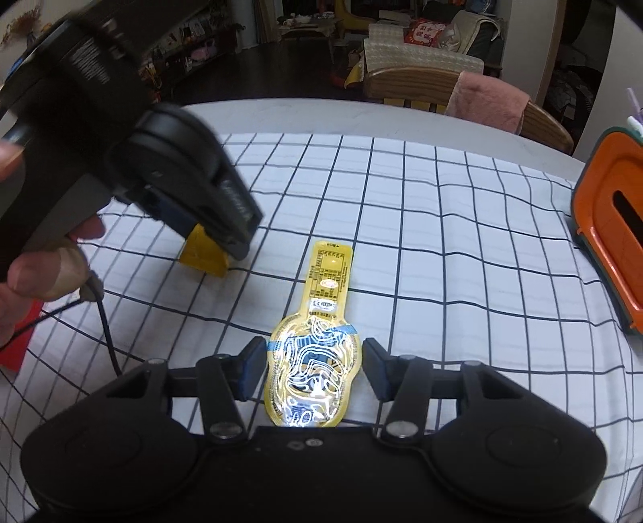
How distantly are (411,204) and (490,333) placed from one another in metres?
0.140

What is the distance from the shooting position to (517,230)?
0.244m

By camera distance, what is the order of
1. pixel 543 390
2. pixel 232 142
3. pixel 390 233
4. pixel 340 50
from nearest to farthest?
1. pixel 543 390
2. pixel 390 233
3. pixel 232 142
4. pixel 340 50

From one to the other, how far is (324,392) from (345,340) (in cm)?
3.0

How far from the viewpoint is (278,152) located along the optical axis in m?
0.331

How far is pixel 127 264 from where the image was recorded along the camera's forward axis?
0.819ft

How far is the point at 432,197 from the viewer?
0.898ft

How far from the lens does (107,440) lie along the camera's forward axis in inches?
1.73

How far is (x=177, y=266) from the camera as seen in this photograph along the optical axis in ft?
0.800

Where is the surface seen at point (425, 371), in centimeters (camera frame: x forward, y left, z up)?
(8.4, -3.4, -3.0)

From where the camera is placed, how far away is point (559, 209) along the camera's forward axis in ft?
0.838

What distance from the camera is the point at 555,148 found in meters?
0.399

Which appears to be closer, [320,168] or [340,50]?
[320,168]

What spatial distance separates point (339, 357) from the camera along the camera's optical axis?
15.0 cm

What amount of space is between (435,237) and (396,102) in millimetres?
426

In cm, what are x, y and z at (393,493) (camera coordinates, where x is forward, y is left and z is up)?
(4.0, -1.3, -3.7)

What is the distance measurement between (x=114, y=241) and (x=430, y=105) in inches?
23.86

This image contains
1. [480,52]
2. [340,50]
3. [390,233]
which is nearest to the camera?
[390,233]

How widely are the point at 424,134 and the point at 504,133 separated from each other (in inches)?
5.95

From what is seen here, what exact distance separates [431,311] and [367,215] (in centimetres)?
10.6

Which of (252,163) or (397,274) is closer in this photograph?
(397,274)

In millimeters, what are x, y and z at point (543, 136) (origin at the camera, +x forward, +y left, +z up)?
(406, -442, 266)

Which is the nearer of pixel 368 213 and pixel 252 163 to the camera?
pixel 368 213
